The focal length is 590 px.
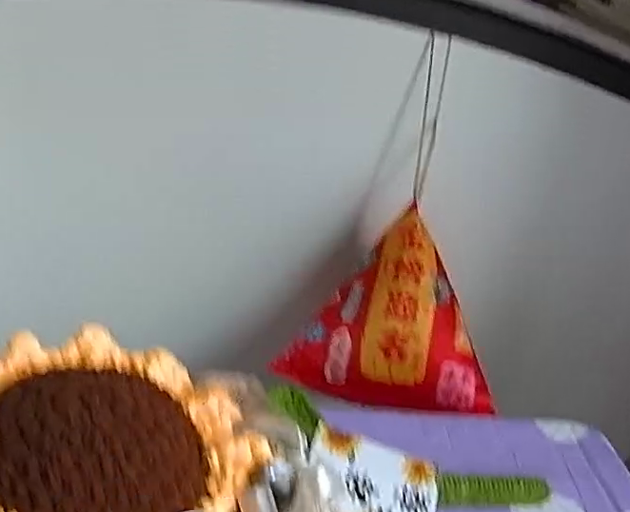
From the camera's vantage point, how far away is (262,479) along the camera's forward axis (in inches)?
12.00

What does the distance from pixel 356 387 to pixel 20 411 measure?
31.9cm

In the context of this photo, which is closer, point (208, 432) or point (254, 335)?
point (208, 432)

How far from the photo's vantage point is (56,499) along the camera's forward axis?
24.0cm

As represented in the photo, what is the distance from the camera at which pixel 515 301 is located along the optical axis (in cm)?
70.1

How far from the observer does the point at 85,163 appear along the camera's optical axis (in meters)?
0.538

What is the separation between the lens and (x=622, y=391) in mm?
813

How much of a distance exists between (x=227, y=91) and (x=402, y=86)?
17.2 centimetres

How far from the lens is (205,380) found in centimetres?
36.6

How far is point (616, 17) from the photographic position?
71.0 cm

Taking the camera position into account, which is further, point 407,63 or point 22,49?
point 407,63

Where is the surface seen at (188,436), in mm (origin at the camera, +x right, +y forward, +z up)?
(-71, 314, -102)

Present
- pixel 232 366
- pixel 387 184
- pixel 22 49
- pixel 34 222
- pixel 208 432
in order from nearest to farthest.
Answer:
pixel 208 432, pixel 22 49, pixel 34 222, pixel 387 184, pixel 232 366

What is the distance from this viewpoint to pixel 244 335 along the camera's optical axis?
0.648 metres

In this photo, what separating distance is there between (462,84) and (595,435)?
36.8 centimetres

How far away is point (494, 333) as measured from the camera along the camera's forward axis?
28.17 inches

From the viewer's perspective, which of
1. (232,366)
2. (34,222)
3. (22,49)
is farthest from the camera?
(232,366)

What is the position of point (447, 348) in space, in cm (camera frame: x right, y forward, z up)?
(12.2, 51.9, -7.9)

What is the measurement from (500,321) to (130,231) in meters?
0.451

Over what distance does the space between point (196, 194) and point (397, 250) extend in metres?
0.203

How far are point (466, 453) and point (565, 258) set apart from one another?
357 mm

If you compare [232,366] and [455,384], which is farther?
[232,366]

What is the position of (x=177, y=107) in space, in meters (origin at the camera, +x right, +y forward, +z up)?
(-0.124, 0.538, 0.146)
